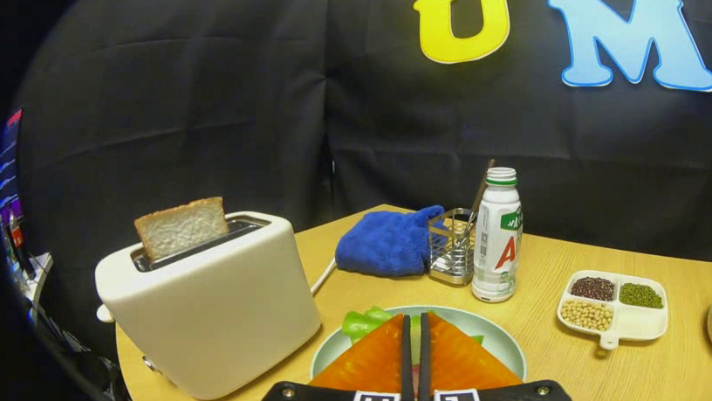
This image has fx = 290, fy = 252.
Estimate the real-world distance between the white bottle seen at (498, 236) and the blue cloth seen at (389, 240). Use millimeters. Return JSON.
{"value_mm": 198}

Let me know the depth of the white bottle seen at (498, 236). Use millimeters. Return JSON.
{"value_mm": 311}

Camera distance of the blue cloth seen at (389, 240) in millimeters? Return JSON.
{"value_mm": 469}

